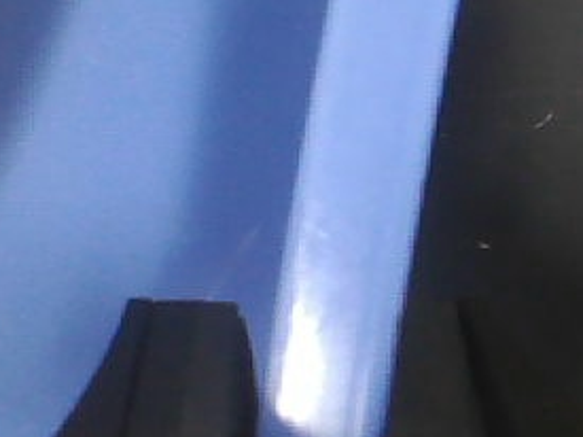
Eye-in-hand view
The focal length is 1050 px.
what depth is point (319, 143) at
Answer:
Roughly 100 millimetres.
Which has more distance from the camera: point (261, 18) or point (266, 435)?
Answer:
Point (261, 18) is further away.
depth of point (45, 310)
Answer:
The depth is 195 millimetres.
Please estimate how far point (261, 18) lies from point (45, 310).
Answer:
About 66 millimetres apart.
